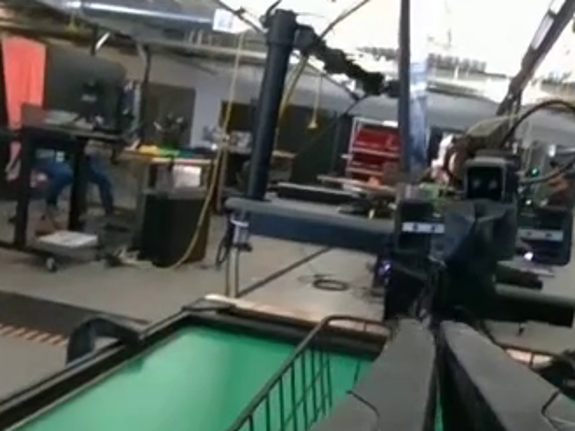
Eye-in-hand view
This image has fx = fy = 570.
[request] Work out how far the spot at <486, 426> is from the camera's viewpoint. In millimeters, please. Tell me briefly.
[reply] The distance between the lens and the spot at <486, 426> is 68 mm.
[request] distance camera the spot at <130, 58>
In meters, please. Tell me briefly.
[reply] Seen from the camera, the spot at <130, 58> lies at a depth of 5.416 m.
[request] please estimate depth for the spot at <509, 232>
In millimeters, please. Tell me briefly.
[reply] In this image, the depth of the spot at <509, 232> is roughly 569 mm.
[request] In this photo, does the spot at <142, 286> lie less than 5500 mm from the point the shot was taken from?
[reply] yes
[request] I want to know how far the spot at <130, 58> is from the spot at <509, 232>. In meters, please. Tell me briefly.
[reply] A string stretched from the spot at <130, 58> to the spot at <509, 232> would measure 5.290 m.
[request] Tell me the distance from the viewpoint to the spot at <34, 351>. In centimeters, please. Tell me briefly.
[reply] In this image, the depth of the spot at <34, 351> is roughly 279.3 cm.
